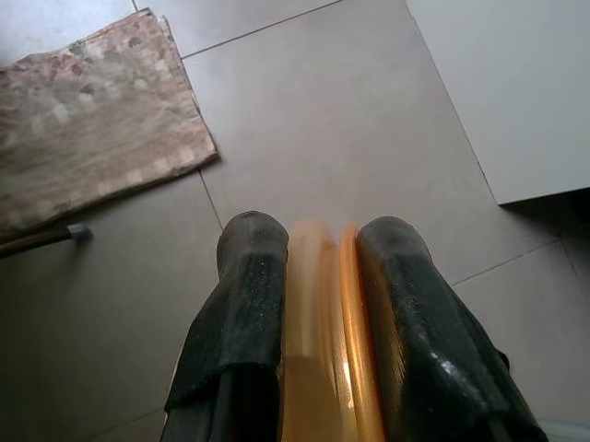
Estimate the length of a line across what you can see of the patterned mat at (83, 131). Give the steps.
True span ≈ 30.5 cm
Edges: (52, 51), (109, 197)
Apparent span = √((109 - 52)² + (197 - 51)²) = 157 px
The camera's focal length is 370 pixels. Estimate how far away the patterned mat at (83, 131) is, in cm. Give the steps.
Depth = focal length × true span / apparent span = 370 × 30.5 / 157 = 71.9 cm
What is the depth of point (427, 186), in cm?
71.0
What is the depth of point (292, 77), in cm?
71.9
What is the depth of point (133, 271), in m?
0.688
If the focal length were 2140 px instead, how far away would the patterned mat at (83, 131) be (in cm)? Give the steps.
Depth = focal length × true span / apparent span = 2140 × 30.5 / 157 = 415.7 cm
